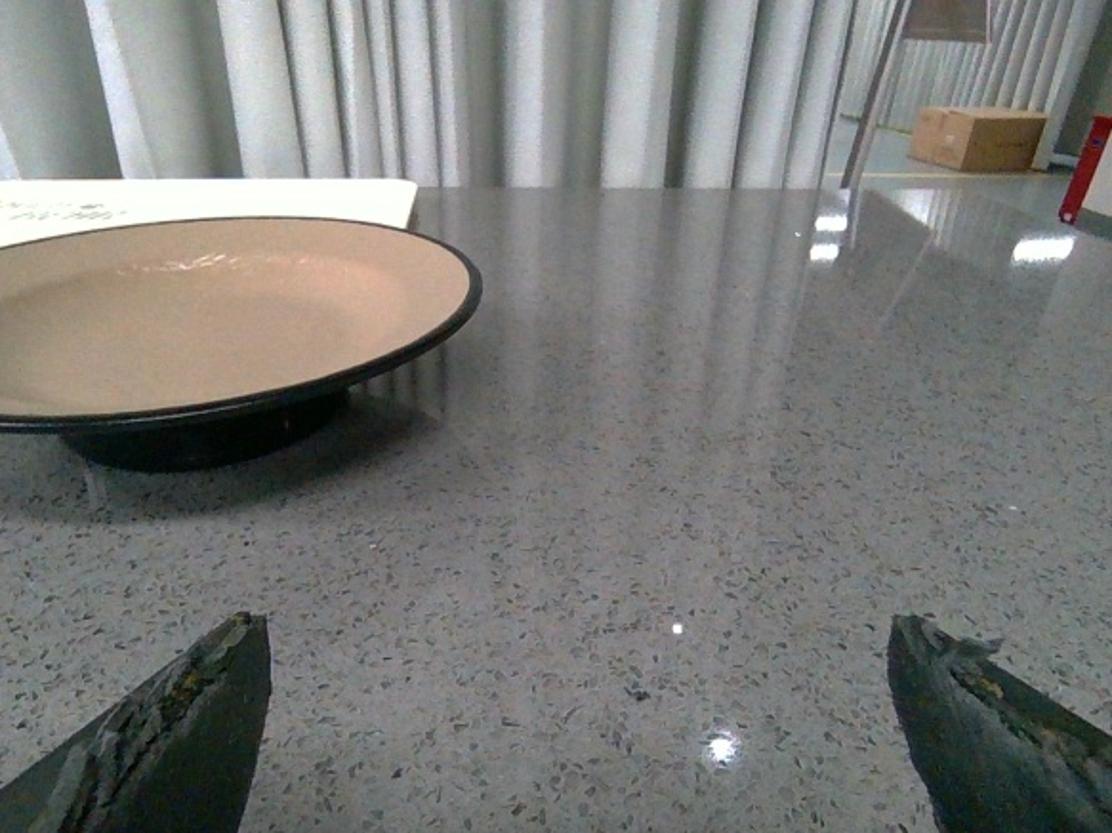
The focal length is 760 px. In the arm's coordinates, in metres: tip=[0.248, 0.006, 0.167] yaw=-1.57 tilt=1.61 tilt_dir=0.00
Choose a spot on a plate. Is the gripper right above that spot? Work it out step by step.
Plate: pixel (88, 338)
Spot straight below the gripper: below the picture
Gap right in the picture ≈ -0.179 m
Gap up in the picture ≈ 0.221 m
Picture right, in the arm's axes = (cos(yaw), sin(yaw)) = (cos(-1.57), sin(-1.57)) = (0.001, -1.000)
Picture up, in the arm's axes = (-sin(yaw), cos(yaw)) = (1.000, 0.001)
Move = gap right × picture right + gap up × picture up = -0.179 × (0.001, -1.000) + 0.221 × (1.000, 0.001) = (0.221, 0.179) m
Target = tip + move = (0.248, 0.006) + (0.221, 0.179) = (0.469, 0.185) m
Distance to move = √(0.221² + 0.179²) = 0.284 m
Lined up (within 0.02 m)? 0.284 ≥ 0.02, so no
